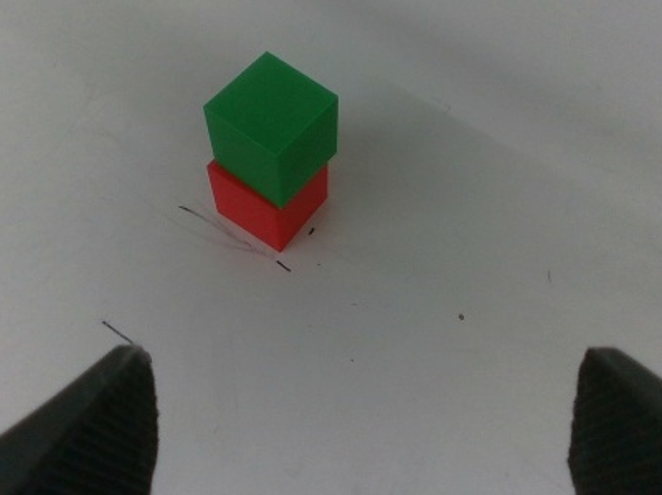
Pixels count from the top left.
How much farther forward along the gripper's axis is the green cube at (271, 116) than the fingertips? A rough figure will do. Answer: 10in.
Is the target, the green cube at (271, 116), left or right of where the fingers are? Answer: Left.
